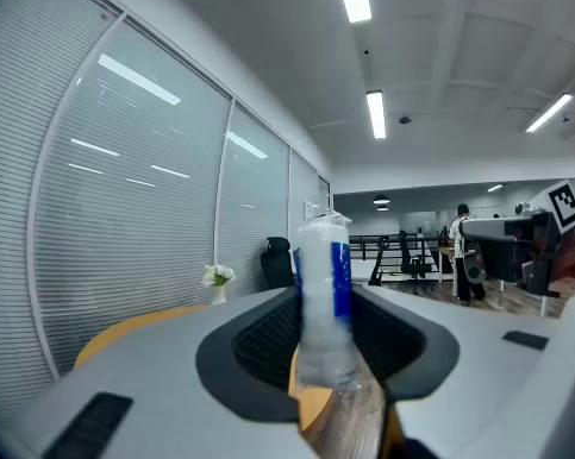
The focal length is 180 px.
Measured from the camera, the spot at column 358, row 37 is 1.41 meters away.
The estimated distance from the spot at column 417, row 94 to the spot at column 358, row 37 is 1.64 meters.
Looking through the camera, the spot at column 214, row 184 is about 1.32 meters away.
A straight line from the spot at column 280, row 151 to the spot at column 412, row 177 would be 3.08 meters long.
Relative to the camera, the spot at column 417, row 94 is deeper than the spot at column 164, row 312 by 1.19 meters.
